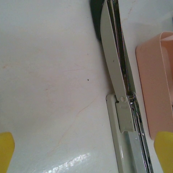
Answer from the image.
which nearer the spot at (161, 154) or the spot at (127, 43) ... spot at (161, 154)
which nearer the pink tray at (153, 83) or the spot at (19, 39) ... spot at (19, 39)
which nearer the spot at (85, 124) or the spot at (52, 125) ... spot at (52, 125)
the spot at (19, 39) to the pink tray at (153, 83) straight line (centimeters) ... 18.8
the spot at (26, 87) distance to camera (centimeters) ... 12.8
